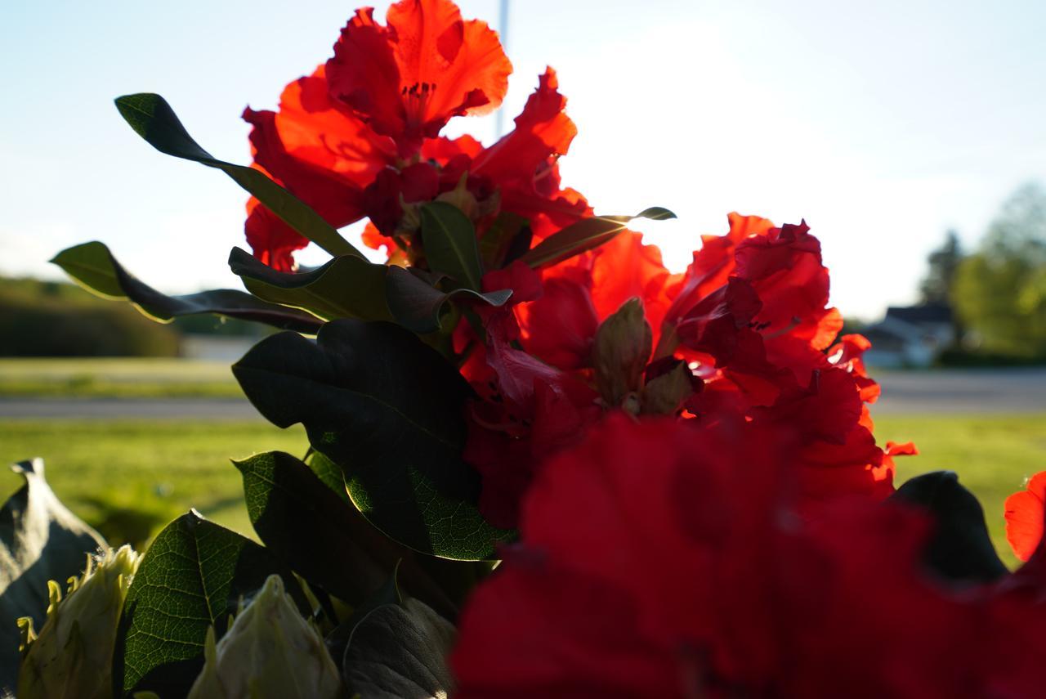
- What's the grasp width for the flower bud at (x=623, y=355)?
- 1.8 centimetres
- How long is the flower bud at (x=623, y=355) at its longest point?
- 3.5 centimetres
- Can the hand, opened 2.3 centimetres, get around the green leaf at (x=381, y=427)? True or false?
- False
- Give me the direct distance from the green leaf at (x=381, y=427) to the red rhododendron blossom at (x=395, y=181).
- 10.4 centimetres
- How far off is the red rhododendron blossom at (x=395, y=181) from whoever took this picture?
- 43.1 centimetres
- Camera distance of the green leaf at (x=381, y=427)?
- 36.8 centimetres
